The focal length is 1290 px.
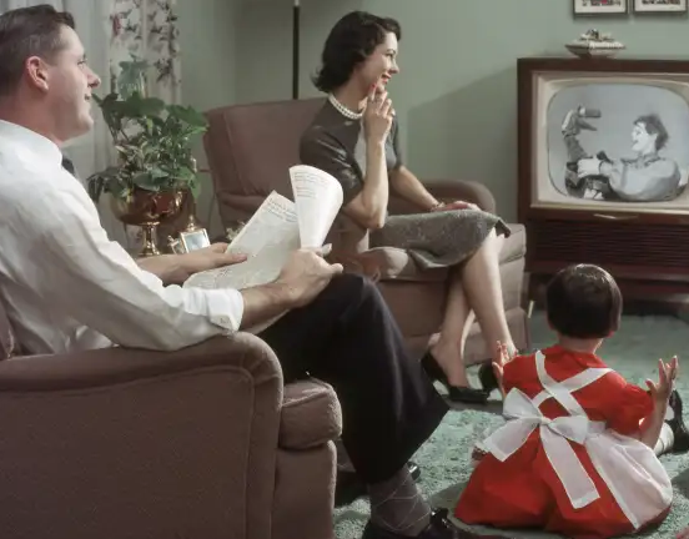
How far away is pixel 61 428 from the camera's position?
6.54 ft

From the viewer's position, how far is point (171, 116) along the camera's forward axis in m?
3.57

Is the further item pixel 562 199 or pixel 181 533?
pixel 562 199

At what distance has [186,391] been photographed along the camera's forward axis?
2.01 metres

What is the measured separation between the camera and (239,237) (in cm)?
240

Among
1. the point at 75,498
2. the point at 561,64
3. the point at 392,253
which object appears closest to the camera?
the point at 75,498

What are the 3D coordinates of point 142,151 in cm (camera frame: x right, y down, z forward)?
(-54, -32, 349)

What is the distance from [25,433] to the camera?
78.2 inches

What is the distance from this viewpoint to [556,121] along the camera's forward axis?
4.15 m

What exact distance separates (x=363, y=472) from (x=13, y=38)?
0.95 metres

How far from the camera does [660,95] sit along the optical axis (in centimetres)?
403

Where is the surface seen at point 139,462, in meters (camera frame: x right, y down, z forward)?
(-0.32, 0.30, 2.03)

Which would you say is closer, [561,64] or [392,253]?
[392,253]

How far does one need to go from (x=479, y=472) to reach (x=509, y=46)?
228cm

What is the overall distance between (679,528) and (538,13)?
2404mm

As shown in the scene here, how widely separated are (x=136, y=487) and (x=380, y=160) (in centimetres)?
140

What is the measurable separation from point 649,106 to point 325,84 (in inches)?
46.8

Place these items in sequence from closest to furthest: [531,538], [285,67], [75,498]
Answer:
1. [75,498]
2. [531,538]
3. [285,67]

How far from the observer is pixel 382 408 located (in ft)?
7.36

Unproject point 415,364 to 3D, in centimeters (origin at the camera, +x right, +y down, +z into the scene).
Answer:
(13, 17, 231)

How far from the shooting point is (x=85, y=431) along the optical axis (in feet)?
6.56

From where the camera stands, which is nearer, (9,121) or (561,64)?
(9,121)

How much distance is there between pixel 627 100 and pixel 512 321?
2.81ft
